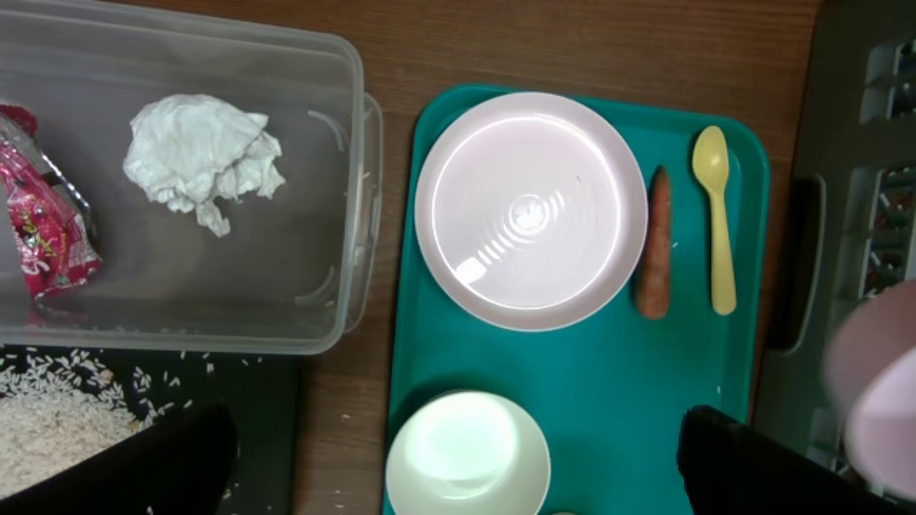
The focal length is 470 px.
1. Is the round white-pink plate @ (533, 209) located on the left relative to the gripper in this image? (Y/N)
N
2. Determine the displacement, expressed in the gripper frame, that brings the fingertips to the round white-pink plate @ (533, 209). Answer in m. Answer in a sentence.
Measured from the fingertips in the end effector's frame, the round white-pink plate @ (533, 209) lies 0.060 meters right, 0.058 meters down and 0.287 meters forward.
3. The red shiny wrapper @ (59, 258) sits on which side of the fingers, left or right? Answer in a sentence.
In this image, the red shiny wrapper @ (59, 258) sits on the gripper's left.
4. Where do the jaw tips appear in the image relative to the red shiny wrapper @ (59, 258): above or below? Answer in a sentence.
In the image, the jaw tips are below the red shiny wrapper @ (59, 258).
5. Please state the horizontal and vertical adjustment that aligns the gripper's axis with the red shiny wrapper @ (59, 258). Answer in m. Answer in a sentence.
The in-plane displacement from the gripper axis to the red shiny wrapper @ (59, 258) amounts to 0.270 meters left and 0.064 meters down.
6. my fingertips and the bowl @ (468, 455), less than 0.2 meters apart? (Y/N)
N
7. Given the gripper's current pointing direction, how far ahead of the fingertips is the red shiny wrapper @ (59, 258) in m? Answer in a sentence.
Along the gripper's pointing direction, the red shiny wrapper @ (59, 258) lies ahead of the fingertips by 0.208 meters.
